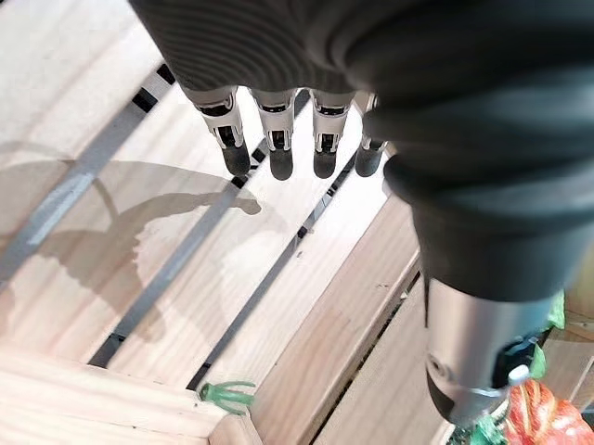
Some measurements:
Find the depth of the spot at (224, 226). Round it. 0.20 meters
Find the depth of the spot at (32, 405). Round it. 0.14 meters
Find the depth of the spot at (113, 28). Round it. 0.14 meters
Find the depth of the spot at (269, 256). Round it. 0.23 meters
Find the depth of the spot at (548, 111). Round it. 0.04 meters
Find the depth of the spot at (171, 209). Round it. 0.18 meters
